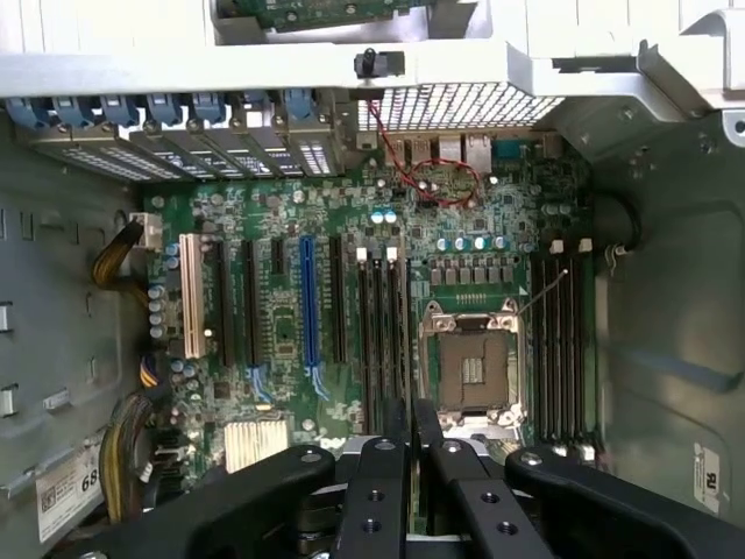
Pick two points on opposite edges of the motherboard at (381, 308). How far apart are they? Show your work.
Real span: about 31.9 cm
Opposite edges: (151, 337), (591, 283)
Span in pixels = sqrt((591 - 151)^2 + (337 - 283)^2) = 443 px
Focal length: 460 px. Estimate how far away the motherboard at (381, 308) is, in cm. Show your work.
Depth = focal length * real span / span in pixels = 460 * 31.9 / 443 = 33.1 cm
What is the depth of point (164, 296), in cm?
32.8
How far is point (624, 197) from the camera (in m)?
0.292
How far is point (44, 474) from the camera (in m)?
0.231
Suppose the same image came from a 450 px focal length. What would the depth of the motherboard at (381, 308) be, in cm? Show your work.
Depth = focal length * real span / span in pixels = 450 * 31.9 / 443 = 32.4 cm
